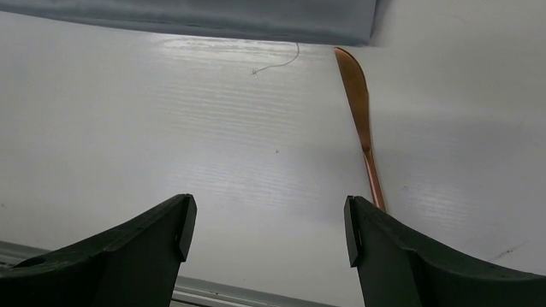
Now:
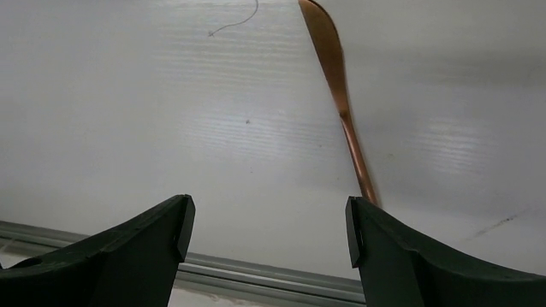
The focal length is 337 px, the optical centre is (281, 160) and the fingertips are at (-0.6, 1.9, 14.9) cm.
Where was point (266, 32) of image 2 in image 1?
[304, 74]
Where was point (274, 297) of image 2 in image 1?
out of view
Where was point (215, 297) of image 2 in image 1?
out of view
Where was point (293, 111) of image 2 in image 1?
[320, 143]
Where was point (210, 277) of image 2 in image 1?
out of view
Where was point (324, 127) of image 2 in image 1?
[347, 159]
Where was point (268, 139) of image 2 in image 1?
[293, 168]
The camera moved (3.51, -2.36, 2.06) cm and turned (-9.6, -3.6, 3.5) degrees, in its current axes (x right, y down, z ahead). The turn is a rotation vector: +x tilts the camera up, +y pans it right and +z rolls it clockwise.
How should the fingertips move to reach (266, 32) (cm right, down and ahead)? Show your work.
Same point in image 1: (304, 74)
Lens distortion: small
Corrected for the turn = (304, 74) rotated by (9.6, 3.6, -3.5) degrees = (320, 8)
Parallax in x = 320 - 266 = 54 px
Pixels from centre = 320 - 281 = 39 px
Depth = (focal length * move right - pixels from centre * move ahead) / parallax = (337 * 3.51 - 39 * 2.06) / 54 = (1182.87 - 80.34) / 54 = 1102.53 / 54 = 20.4 cm
Right of the camera = (x - centre x) * depth / focal length = (266 - 281) * 20.4 / 337 = -0.9 cm
Down from the camera = (y - centre y) * depth / focal length = (32 - 160) * 20.4 / 337 = -7.7 cm
From the fingertips = (right, down, depth) - fingertips = (-0.9, -7.7, 20.4) - (-0.6, 1.9, 14.9) = (-0.3, -9.6, 5.5) cm
Is that point where the fingertips would close? no
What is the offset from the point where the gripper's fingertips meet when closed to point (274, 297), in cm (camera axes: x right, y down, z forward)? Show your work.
Same point in image 1: out of view, so can't triangulate
Depth ≈ 31.7 cm
Right of the camera = (x - centre x) * depth / focal length = (274 - 281) * 31.7 / 337 = -0.7 cm
Down from the camera = (y - centre y) * depth / focal length = (297 - 160) * 31.7 / 337 = 12.9 cm
From the fingertips = (right, down, depth) - fingertips = (-0.7, 12.9, 31.7) - (-0.6, 1.9, 14.9) = (-0.1, 11.0, 16.8) cm
Is that point where the fingertips would close? no
